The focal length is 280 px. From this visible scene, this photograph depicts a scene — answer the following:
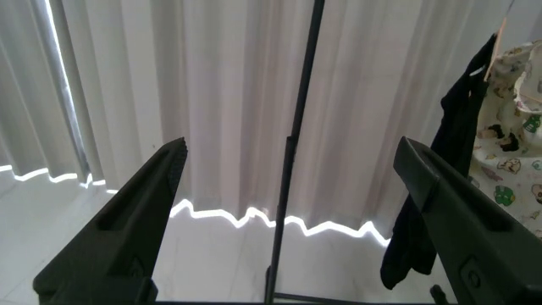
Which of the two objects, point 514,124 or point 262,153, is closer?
point 514,124

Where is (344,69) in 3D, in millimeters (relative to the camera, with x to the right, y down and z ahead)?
(292, -330, 1069)

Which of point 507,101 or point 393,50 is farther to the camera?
point 393,50

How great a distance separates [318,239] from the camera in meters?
1.350

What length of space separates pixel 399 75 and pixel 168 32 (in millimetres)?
927

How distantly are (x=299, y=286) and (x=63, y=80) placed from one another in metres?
1.395

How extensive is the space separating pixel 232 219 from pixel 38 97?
3.661 feet

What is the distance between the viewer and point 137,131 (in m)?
1.328

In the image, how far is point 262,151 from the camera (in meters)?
1.316

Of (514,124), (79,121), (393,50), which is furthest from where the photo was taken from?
(79,121)

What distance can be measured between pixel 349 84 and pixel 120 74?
969 mm

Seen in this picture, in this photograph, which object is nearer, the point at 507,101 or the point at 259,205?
the point at 507,101

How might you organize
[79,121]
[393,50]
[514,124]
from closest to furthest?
[514,124] < [393,50] < [79,121]

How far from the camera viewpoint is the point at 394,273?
80.9cm

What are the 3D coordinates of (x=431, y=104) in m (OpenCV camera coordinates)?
(0.660, -0.204, 1.112)

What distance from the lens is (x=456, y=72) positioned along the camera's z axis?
3.342ft

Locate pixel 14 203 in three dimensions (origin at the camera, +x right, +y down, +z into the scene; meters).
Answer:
(-1.240, 0.238, 1.331)

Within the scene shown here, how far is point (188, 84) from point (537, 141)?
1.125 metres

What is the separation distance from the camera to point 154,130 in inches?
50.76

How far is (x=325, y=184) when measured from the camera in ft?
4.428

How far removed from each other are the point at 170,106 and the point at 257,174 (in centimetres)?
52.5

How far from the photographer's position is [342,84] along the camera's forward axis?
109.7 cm

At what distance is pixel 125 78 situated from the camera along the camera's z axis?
1.191 meters
